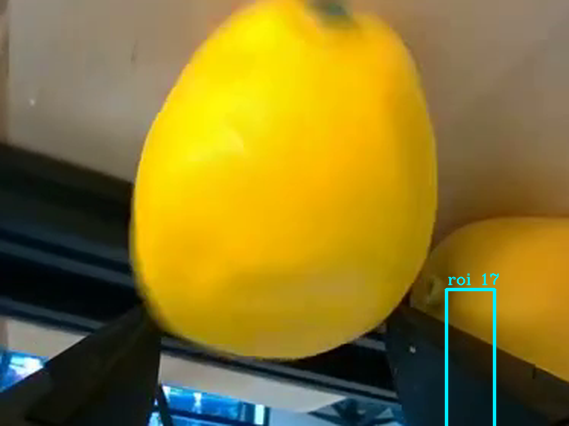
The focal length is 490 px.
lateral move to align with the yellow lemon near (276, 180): Left by 0.4 cm.
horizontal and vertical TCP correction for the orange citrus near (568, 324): Right by 5.8 cm, up by 0.6 cm.
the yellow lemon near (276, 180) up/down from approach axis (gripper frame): Up by 3.9 cm.
